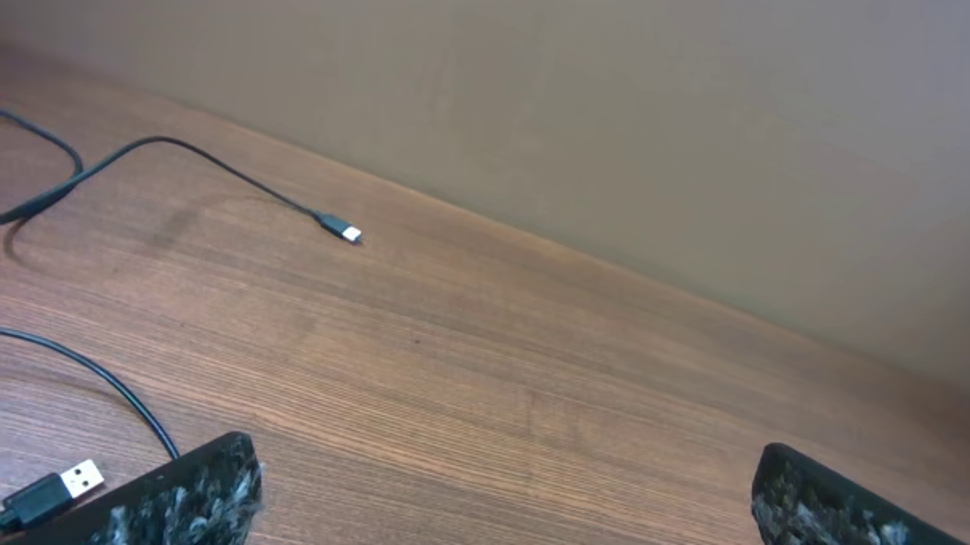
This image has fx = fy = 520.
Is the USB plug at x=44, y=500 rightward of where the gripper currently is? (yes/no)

no

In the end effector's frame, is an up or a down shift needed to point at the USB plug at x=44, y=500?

down

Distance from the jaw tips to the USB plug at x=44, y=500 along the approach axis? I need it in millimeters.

77 mm

